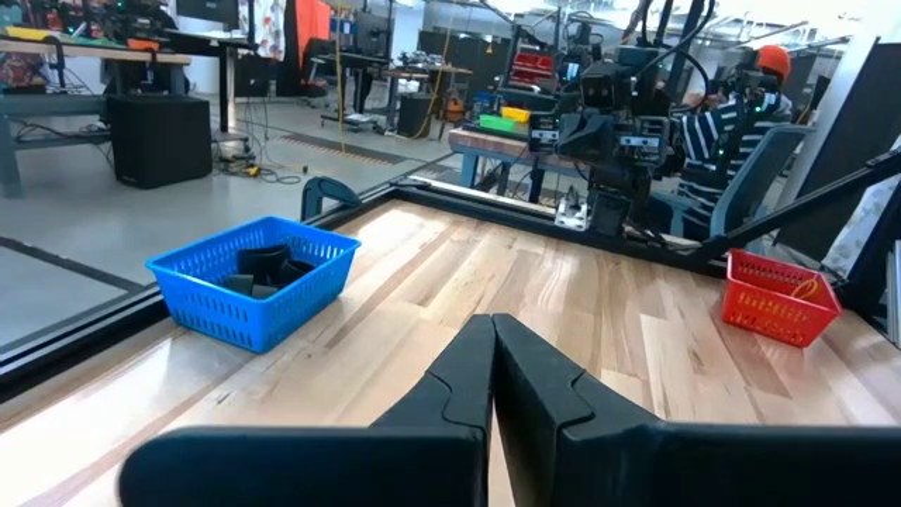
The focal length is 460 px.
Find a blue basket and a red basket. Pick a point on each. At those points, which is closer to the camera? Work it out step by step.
Blue basket: pixel (251, 323), depth ≈ 33.6 cm
Red basket: pixel (762, 309), depth ≈ 52.0 cm
Depths: 33.6 < 52.0
Closer: blue basket
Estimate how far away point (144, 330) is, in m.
0.363
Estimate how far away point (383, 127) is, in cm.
576.6
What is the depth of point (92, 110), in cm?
314.5
